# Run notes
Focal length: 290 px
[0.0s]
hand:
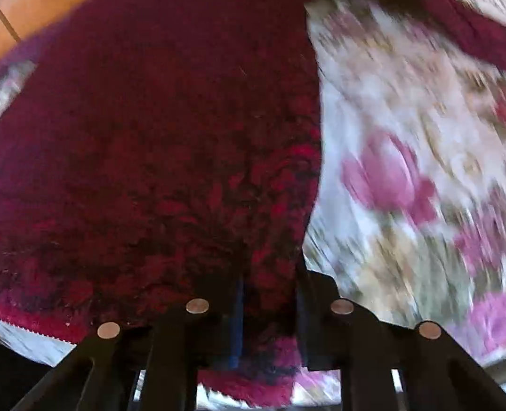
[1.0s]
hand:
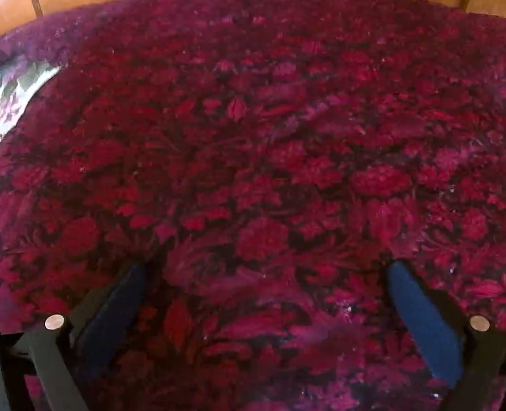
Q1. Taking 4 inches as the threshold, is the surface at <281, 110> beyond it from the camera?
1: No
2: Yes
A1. 2: Yes

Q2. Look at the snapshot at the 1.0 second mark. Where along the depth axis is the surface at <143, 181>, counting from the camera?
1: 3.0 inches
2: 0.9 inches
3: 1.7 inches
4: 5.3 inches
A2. 4: 5.3 inches

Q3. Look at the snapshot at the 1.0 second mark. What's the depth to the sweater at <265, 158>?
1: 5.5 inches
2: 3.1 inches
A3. 1: 5.5 inches

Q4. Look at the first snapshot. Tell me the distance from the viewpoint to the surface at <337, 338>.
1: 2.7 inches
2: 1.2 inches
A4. 1: 2.7 inches

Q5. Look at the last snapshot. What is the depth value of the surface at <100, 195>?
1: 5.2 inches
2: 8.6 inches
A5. 1: 5.2 inches

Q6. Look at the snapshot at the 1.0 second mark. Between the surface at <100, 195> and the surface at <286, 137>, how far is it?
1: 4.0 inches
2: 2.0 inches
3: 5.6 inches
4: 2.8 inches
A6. 1: 4.0 inches

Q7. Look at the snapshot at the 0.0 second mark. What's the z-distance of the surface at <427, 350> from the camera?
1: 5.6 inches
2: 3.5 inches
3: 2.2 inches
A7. 3: 2.2 inches

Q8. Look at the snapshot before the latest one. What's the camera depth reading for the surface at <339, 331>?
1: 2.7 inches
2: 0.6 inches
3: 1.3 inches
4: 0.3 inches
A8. 1: 2.7 inches

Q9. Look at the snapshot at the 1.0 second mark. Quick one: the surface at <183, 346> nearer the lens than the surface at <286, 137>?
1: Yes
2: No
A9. 1: Yes

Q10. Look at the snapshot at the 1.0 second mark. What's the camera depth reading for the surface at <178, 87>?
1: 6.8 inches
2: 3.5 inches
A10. 1: 6.8 inches

